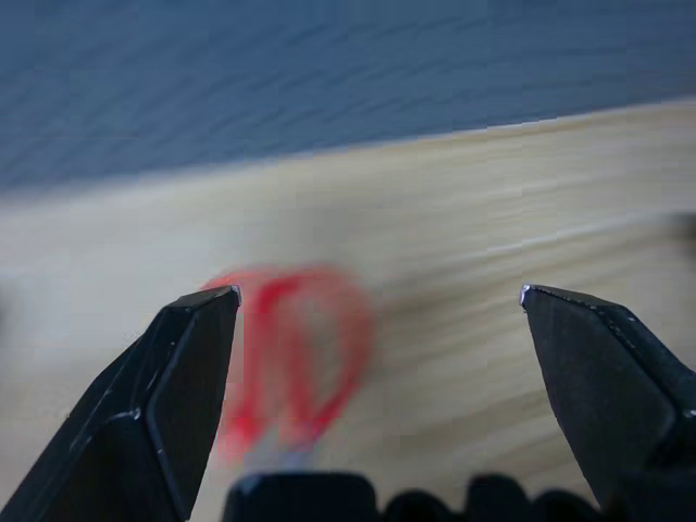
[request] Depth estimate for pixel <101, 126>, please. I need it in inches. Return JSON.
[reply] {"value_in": 9.7}
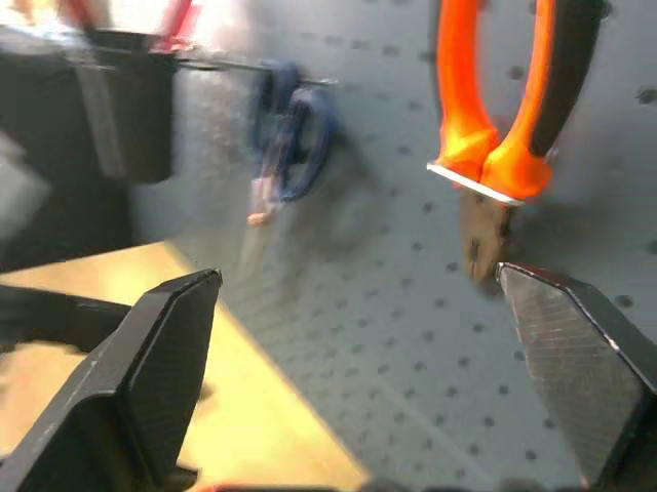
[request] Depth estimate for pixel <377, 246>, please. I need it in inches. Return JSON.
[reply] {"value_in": 10.6}
